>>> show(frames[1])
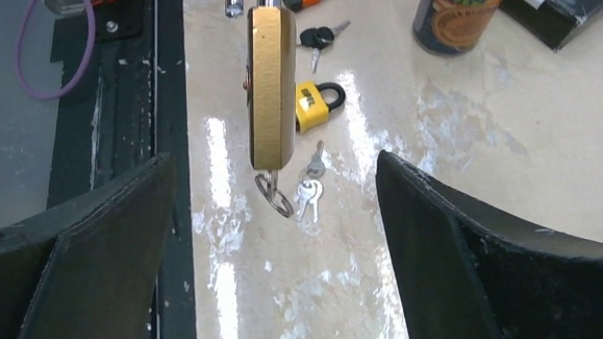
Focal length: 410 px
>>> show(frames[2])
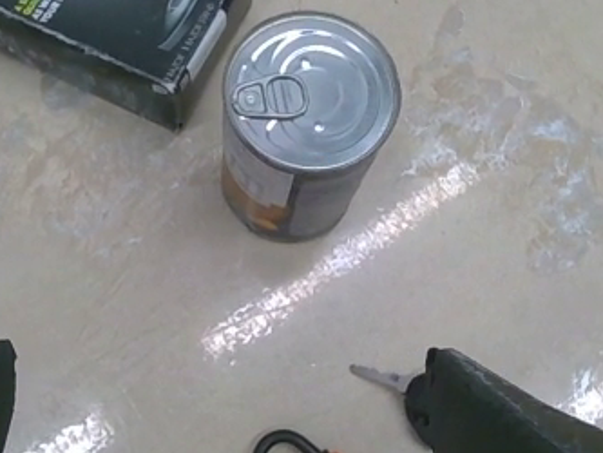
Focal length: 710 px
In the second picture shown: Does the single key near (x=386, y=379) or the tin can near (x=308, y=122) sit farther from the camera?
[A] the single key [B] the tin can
[A]
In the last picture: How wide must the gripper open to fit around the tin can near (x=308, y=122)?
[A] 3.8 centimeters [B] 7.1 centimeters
[B]
